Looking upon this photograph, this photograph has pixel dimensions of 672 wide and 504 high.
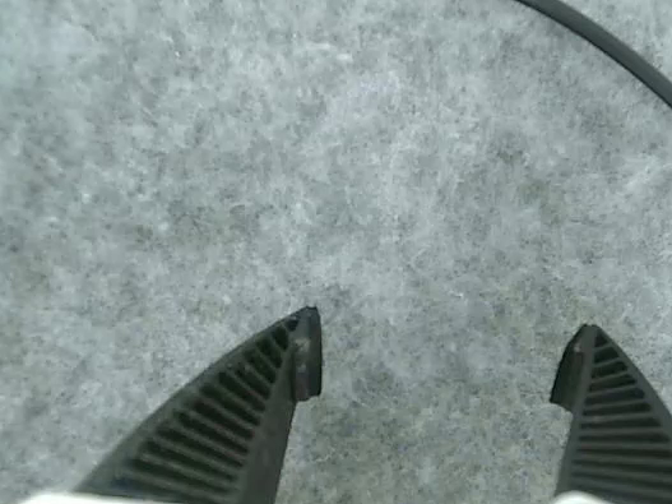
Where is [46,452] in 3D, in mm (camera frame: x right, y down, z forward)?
(-59, 41, 122)

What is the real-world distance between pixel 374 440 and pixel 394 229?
0.163ft

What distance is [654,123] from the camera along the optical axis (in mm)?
148

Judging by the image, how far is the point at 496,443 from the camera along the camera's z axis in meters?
0.14

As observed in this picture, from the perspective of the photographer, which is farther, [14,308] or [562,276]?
[562,276]

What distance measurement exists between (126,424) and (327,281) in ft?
0.17

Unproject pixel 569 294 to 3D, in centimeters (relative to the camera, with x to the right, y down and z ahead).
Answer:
(6.0, 1.1, 14.4)

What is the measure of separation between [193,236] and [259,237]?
1.4 centimetres

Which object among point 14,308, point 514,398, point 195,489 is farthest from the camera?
point 514,398

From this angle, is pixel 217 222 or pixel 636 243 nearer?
pixel 217 222

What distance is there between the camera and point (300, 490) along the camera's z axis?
0.13m

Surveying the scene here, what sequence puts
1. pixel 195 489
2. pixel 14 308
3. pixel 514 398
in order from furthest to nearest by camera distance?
1. pixel 514 398
2. pixel 14 308
3. pixel 195 489

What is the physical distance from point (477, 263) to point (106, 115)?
9.0cm

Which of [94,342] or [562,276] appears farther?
[562,276]

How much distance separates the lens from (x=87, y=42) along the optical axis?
0.12 meters

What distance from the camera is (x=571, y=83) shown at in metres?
0.14

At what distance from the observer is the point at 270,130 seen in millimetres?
129

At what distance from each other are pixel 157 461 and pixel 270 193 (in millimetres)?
65

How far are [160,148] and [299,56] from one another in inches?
1.45

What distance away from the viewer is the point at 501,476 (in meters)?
0.14

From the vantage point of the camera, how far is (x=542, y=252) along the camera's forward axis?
14.3cm

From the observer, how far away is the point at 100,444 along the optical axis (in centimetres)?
12.4

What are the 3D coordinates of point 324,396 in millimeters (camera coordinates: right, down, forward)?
(-3, 33, 133)
